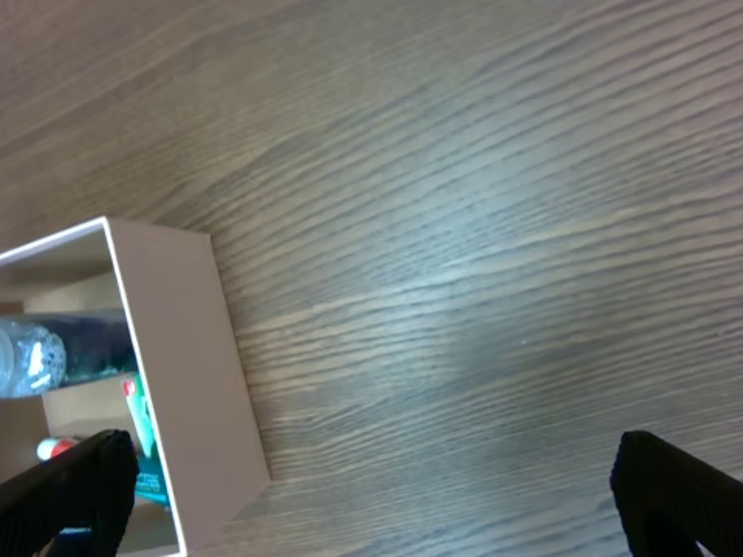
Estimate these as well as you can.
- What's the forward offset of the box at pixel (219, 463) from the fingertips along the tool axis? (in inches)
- 6.1 in forward.
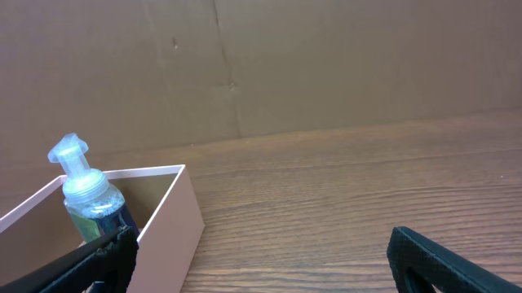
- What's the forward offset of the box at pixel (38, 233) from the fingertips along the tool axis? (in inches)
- 6.9 in forward.
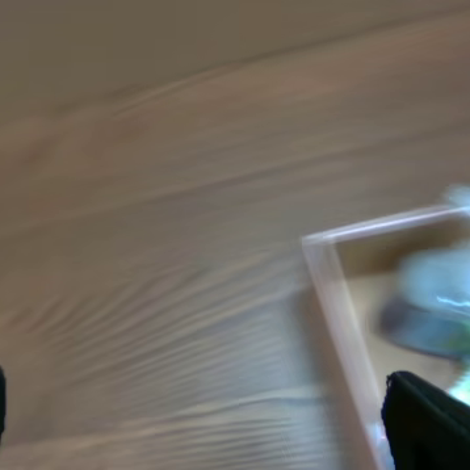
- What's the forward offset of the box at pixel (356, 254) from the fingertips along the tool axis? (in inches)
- 8.1 in forward.
